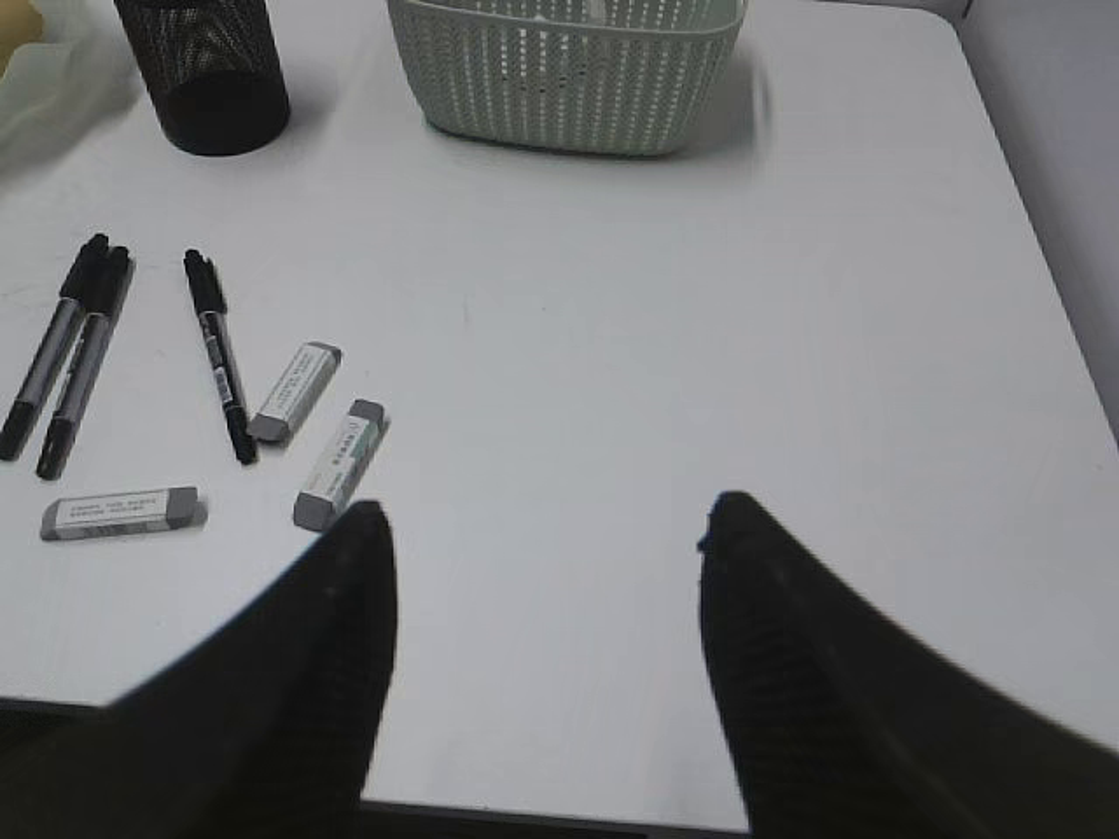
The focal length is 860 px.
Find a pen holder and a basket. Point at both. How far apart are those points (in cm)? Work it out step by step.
Pen holder: at (207, 60), depth: about 45.9 cm
Basket: at (607, 77), depth: about 45.9 cm
Gap across the image: about 21.3 cm
Depth gap = 45.9 - 45.9 = 0.0 cm
Distance = sqrt(gap across the image^2 + depth gap^2) = sqrt(21.3^2 + 0.0^2) = 21.3 cm
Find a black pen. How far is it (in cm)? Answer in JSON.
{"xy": [207, 296], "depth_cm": 42.2}
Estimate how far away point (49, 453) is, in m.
0.367
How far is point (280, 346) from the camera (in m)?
0.414
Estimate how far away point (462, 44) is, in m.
0.455
